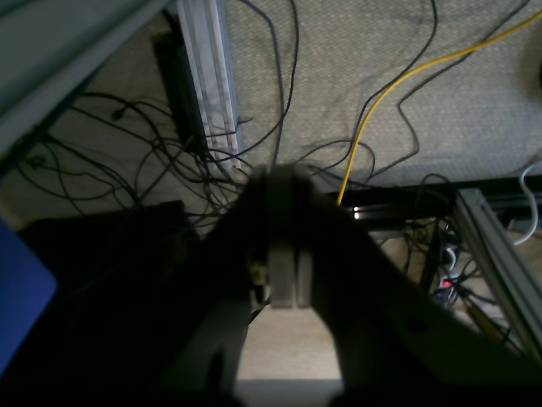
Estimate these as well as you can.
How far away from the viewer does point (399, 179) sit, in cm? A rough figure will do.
I'd estimate 77 centimeters.
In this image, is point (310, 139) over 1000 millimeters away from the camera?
no
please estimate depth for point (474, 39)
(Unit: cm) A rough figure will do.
It's roughly 57 centimeters from the lens.
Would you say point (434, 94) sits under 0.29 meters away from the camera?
no
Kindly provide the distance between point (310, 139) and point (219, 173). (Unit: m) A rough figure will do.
I'd say 0.22 meters.
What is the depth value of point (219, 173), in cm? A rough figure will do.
Close to 77 centimeters.
